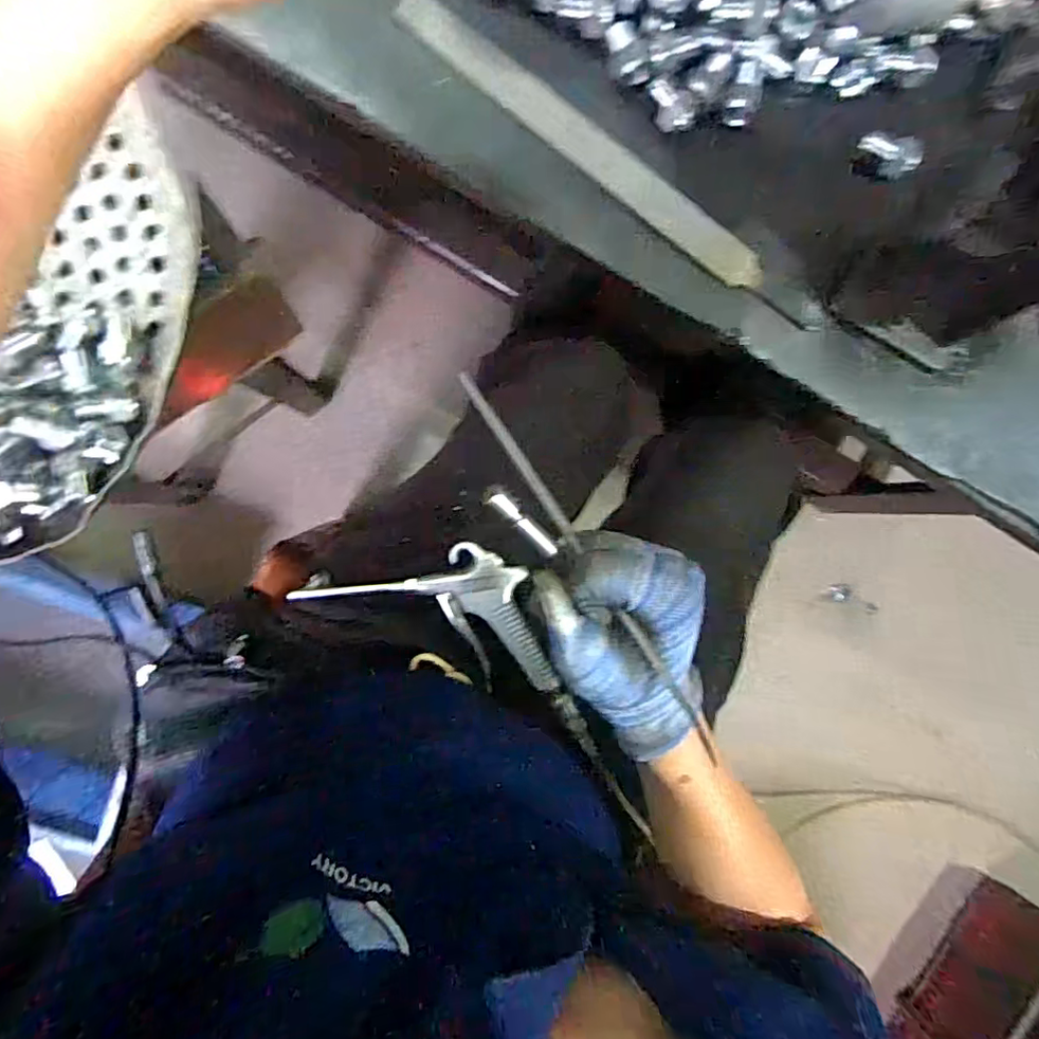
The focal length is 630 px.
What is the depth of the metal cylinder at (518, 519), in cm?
27.4
